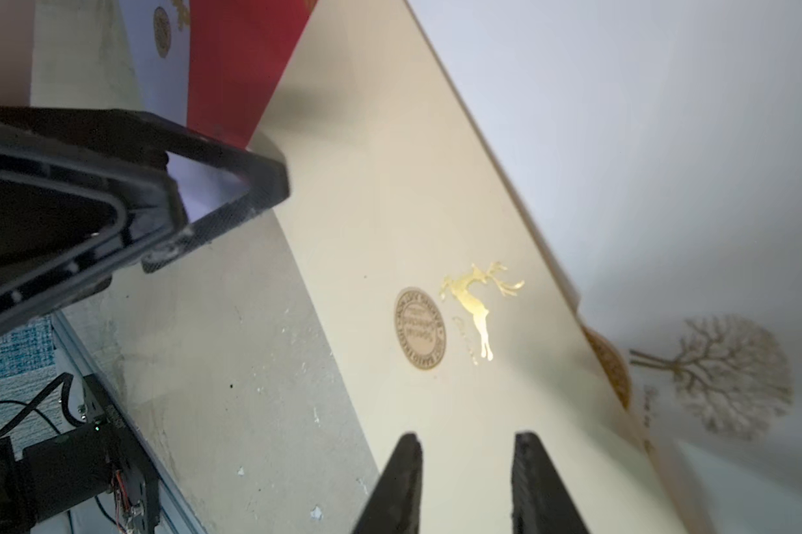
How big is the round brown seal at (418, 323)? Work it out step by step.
True span ≈ 2.6 cm
Edges: (407, 289), (433, 367)
Apparent span = sqrt((433 - 407)^2 + (367 - 289)^2) = 82 px
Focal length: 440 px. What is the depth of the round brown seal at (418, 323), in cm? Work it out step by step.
Distance = focal length * true span / apparent span = 440 * 2.6 / 82 = 14.0 cm
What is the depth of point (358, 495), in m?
0.18
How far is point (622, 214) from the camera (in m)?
0.10
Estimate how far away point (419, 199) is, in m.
0.14
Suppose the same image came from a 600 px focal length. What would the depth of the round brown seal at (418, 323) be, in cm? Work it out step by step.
Distance = focal length * true span / apparent span = 600 * 2.6 / 82 = 19.0 cm
